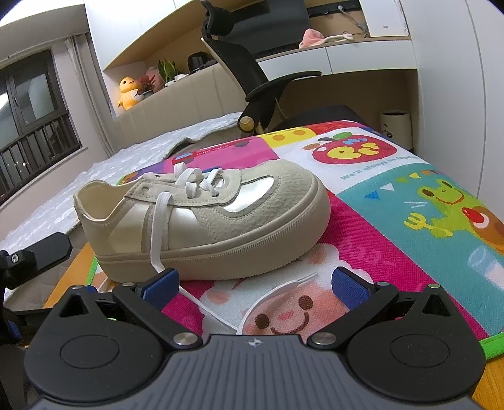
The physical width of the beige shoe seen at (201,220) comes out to 0.094 m.
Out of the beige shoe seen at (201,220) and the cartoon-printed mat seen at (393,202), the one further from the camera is the cartoon-printed mat.
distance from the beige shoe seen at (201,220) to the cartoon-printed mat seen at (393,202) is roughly 0.175 m
